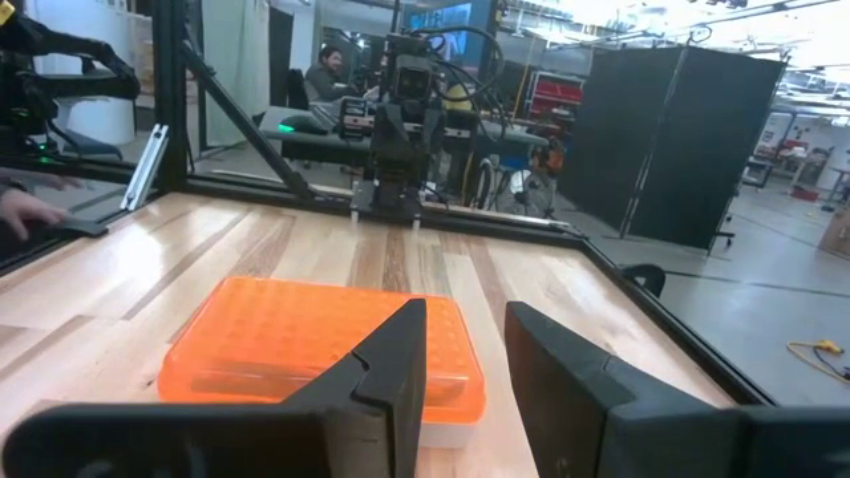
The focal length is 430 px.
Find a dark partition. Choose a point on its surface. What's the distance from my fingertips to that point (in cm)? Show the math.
Where the fingertips would meet: pixel (467, 315), depth ≈ 10.9 cm
Dark partition: pixel (678, 132), depth ≈ 367.3 cm
Forward = object depth - fingertip depth = 367.3 - 10.9 = 356.4 cm
Right of the fingertips ≈ 215.5 cm
Down from the fingertips ≈ -96.4 cm
Straight-line distance = √(forward² + right² + down²) = √(356.4² + 215.5² + (-96.4)²) = 427.5 cm
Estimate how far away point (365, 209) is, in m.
0.732
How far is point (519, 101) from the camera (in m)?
4.976
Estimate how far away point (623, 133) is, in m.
4.079
